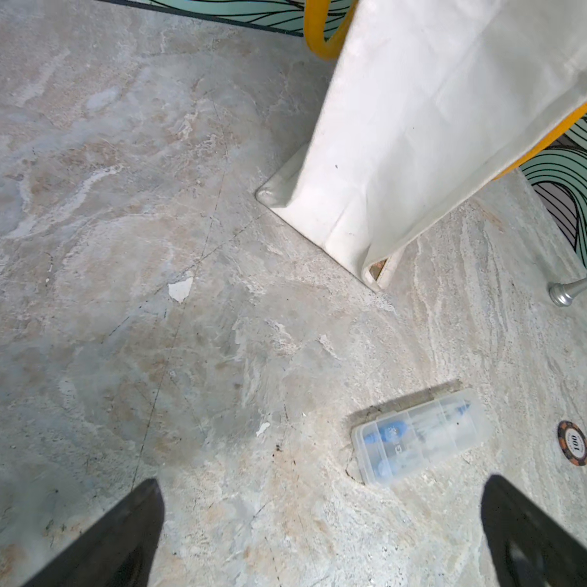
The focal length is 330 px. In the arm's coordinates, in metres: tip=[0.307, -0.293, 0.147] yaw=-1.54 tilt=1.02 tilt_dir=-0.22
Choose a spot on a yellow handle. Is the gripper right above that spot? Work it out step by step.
Yellow handle: pixel (311, 31)
Going straight down, the gripper lands at: (242, 489)
Gap right in the picture ≈ -0.002 m
Gap up in the picture ≈ 0.269 m
Picture right, in the arm's axes = (cos(yaw), sin(yaw)) = (cos(-1.54), sin(-1.54)) = (0.031, -1.000)
Picture up, in the arm's axes = (-sin(yaw), cos(yaw)) = (1.000, 0.031)
Move = gap right × picture right + gap up × picture up = -0.002 × (0.031, -1.000) + 0.269 × (1.000, 0.031) = (0.269, 0.010) m
Target = tip + move = (0.307, -0.293) + (0.269, 0.010) = (0.576, -0.283) m
Length of the move = √(0.269² + 0.010²) = 0.269 m
Lined up (within 0.02 m)? 0.269 ≥ 0.02, so no
